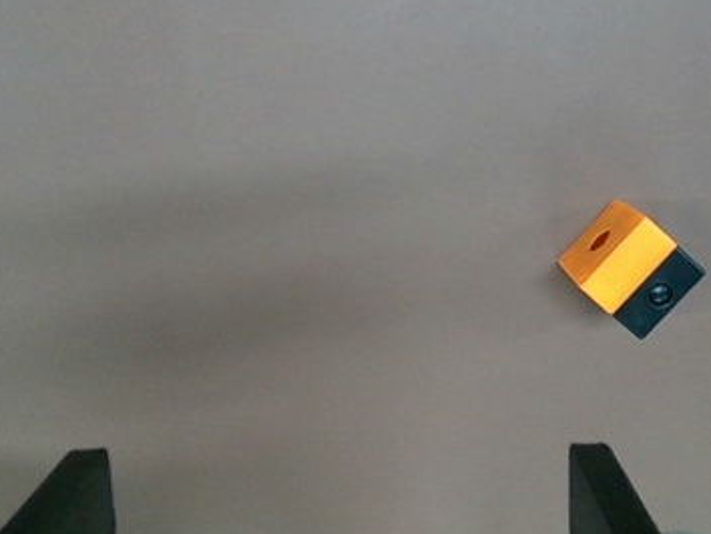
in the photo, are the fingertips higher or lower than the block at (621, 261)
In the photo, the fingertips appear lower than the block at (621, 261).
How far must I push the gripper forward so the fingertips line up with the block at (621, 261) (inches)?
15.6 inches more.
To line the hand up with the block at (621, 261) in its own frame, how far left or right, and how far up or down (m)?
The gripper should go 0.181 metres to the right and 0.051 metres down.
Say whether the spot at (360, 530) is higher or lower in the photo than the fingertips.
In the photo, the spot at (360, 530) appears lower than the fingertips.
